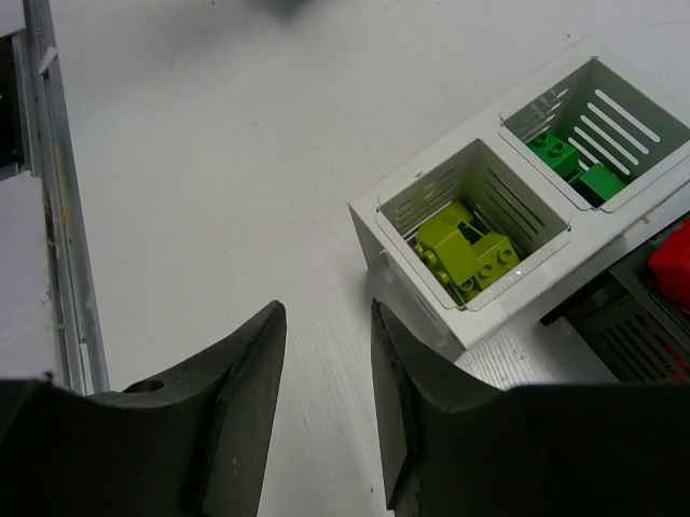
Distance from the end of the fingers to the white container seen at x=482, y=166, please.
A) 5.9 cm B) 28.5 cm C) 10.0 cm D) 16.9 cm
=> D
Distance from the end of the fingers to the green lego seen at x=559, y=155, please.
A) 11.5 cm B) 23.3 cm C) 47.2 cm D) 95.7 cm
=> B
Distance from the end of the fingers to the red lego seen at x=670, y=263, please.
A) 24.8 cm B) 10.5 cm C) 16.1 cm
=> C
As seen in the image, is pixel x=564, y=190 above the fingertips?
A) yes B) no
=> A
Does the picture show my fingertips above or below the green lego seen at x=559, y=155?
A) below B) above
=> A
